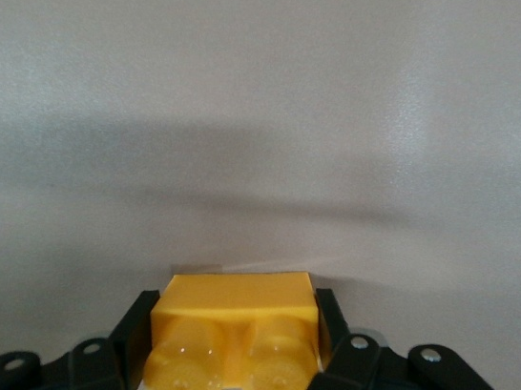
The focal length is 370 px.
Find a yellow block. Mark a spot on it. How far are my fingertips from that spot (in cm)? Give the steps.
Where the fingertips would meet: at (238, 305), depth ≈ 16.4 cm
Yellow block: at (230, 330), depth ≈ 13.5 cm
Ahead = object depth - fingertip depth = 13.5 - 16.4 = -2.9 cm
Right of the fingertips ≈ -0.1 cm
Down from the fingertips ≈ -0.2 cm
Total distance = sqrt(ahead^2 + right^2 + down^2) = sqrt((-2.9)^2 + (-0.1)^2 + (-0.2)^2) = 2.9 cm
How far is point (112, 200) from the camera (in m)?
0.172
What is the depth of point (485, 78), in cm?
16.7
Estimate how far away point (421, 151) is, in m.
0.170
